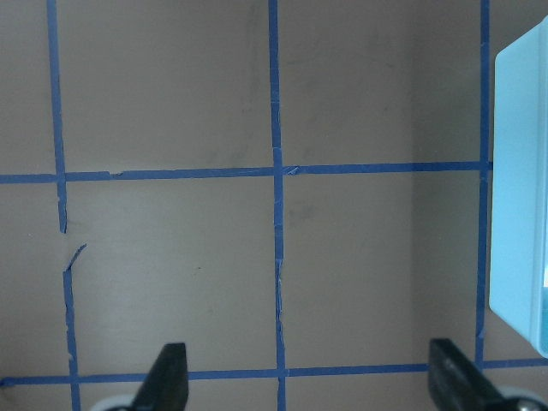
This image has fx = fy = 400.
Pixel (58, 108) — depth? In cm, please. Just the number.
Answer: 44.5
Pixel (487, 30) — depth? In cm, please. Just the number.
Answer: 44.4
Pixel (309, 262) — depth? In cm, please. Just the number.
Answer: 46.6
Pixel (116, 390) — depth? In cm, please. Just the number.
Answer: 47.8
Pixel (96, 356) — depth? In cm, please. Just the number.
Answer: 47.3
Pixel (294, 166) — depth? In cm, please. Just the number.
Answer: 45.5
